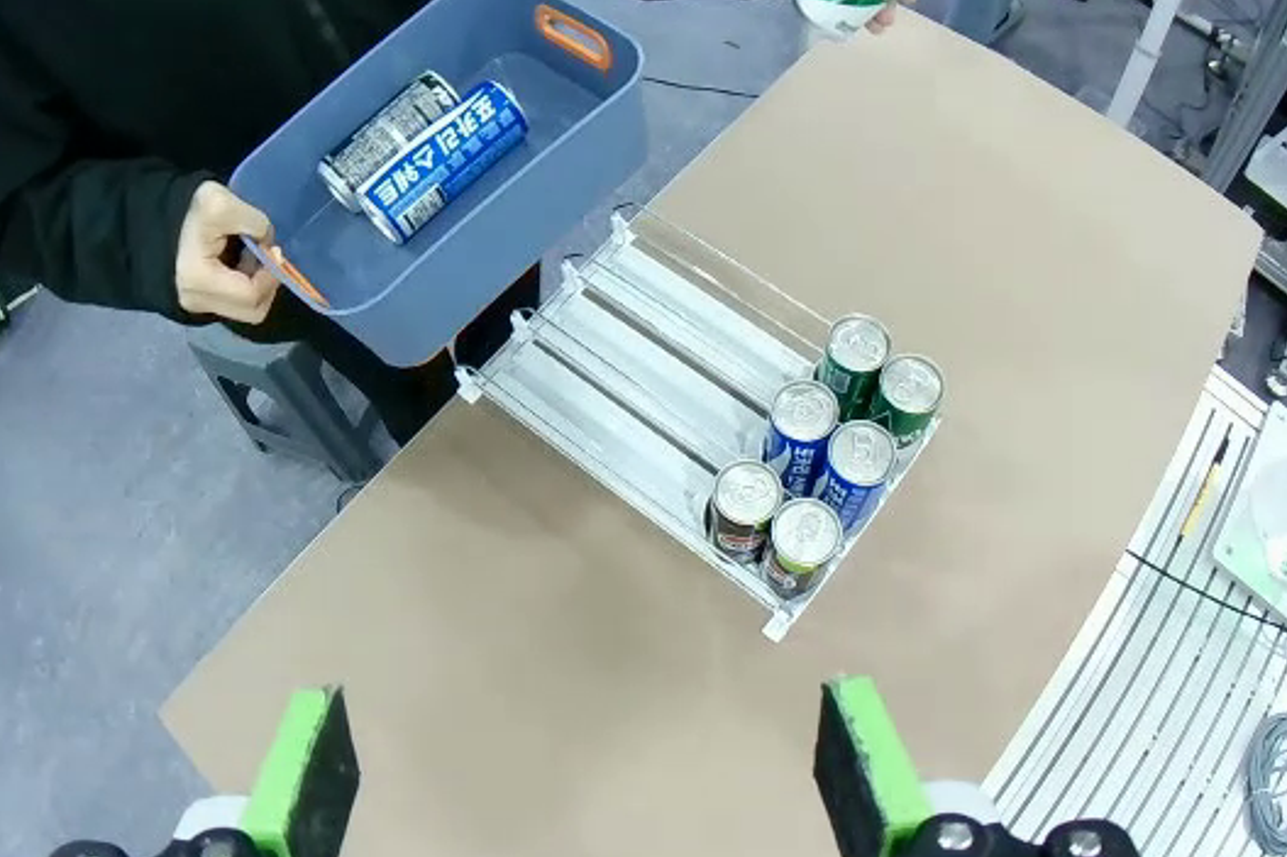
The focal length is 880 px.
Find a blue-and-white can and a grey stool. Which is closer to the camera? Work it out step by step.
Blue-and-white can: at (482, 128), depth ~ 62.4 cm
Grey stool: at (316, 430), depth ~ 162.0 cm
Compare the depths: 62.4 < 162.0
Closer: blue-and-white can
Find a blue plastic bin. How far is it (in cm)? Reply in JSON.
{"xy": [570, 67], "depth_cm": 66.8}
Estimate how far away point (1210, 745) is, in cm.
72.6
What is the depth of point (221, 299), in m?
0.562
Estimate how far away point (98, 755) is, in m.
1.580
